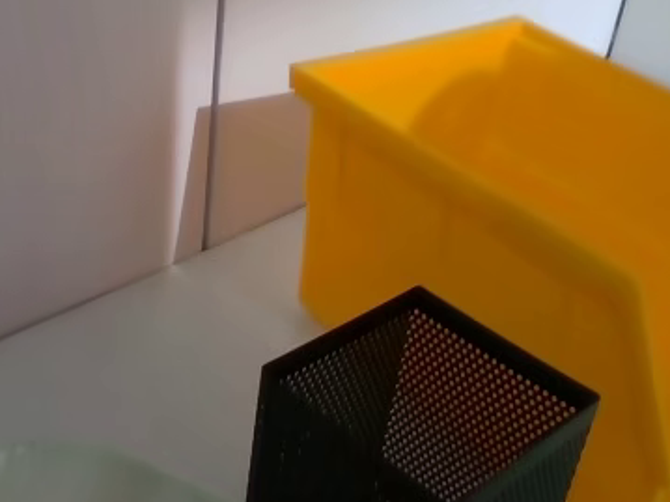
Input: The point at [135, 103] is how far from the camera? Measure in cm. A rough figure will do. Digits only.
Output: 49
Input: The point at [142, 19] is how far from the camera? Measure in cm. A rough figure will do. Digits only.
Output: 47
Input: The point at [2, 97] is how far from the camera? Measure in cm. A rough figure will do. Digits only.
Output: 43
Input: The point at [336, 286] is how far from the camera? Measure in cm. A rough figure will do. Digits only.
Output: 50
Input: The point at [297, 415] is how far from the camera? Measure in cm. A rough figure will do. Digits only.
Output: 31
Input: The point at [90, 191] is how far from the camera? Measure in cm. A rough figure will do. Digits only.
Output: 49
